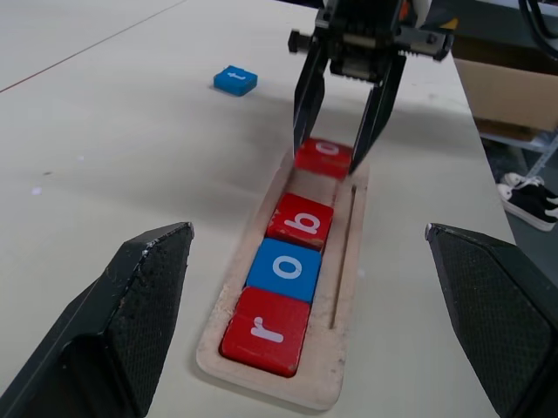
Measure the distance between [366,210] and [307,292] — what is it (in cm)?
8.4

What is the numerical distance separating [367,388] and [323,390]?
2.1 cm

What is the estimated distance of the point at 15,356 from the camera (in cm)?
13.2

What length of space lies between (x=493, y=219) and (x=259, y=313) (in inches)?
7.11

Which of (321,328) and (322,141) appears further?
(322,141)

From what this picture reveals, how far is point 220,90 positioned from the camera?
1.023ft

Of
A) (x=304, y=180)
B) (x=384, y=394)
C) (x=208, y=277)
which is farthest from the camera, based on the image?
(x=304, y=180)

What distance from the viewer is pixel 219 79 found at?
0.31 meters

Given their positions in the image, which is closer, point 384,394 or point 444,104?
point 384,394

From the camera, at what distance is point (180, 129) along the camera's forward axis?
257mm

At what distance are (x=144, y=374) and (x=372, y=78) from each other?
20.8 cm

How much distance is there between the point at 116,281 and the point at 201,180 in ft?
0.52

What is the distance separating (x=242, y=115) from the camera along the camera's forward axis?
0.937ft

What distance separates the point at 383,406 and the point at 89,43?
40.0 centimetres

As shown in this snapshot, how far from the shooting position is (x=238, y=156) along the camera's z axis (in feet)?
0.80

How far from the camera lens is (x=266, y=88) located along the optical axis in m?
0.33

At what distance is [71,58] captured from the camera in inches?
12.37

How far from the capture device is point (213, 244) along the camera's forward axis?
0.607ft

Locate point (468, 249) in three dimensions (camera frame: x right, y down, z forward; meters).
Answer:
(0.045, 0.009, 0.082)

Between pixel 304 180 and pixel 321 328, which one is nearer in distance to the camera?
pixel 321 328

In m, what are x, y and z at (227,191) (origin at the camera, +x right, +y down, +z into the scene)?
(-0.032, -0.013, 0.217)

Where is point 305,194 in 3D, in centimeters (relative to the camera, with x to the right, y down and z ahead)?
(1.6, -1.1, 21.9)

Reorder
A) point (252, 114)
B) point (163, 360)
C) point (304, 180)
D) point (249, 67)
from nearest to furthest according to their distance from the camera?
point (163, 360), point (304, 180), point (252, 114), point (249, 67)
